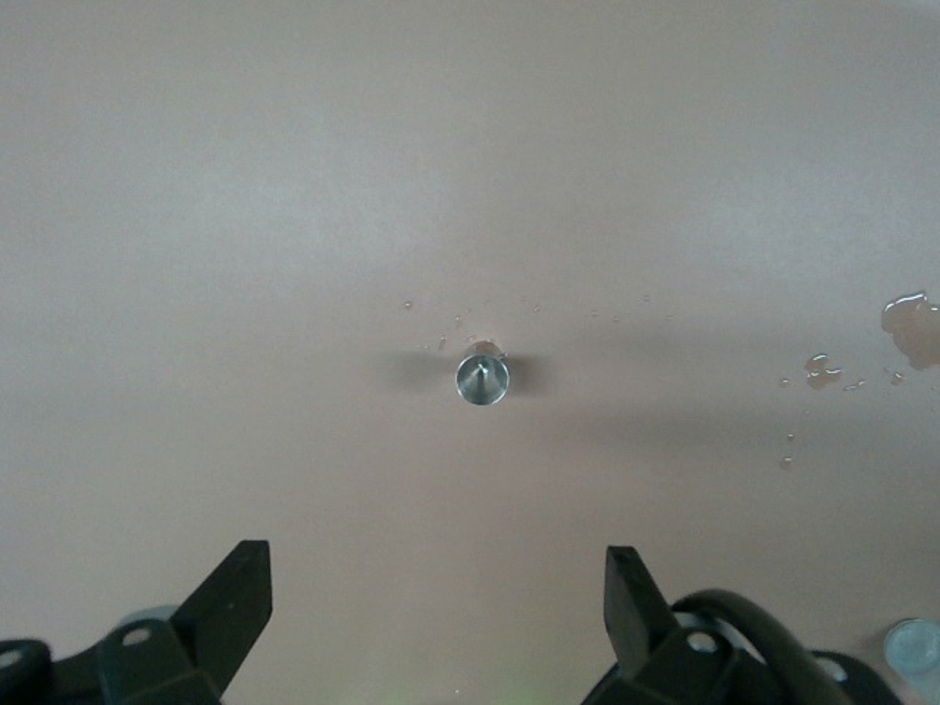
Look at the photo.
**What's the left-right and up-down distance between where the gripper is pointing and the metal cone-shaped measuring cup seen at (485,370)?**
Right: 0.021 metres, up: 0.011 metres.

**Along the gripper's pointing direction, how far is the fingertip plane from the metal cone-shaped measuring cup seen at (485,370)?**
0.437 metres.

